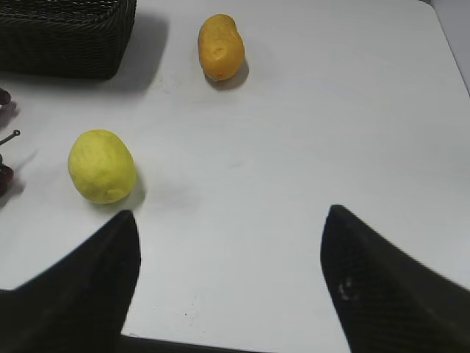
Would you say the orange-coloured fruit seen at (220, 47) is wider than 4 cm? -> Yes.
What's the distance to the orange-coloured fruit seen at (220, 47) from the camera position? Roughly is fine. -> ~45 cm.
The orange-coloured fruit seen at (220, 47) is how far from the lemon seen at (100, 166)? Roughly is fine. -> ~22 cm.
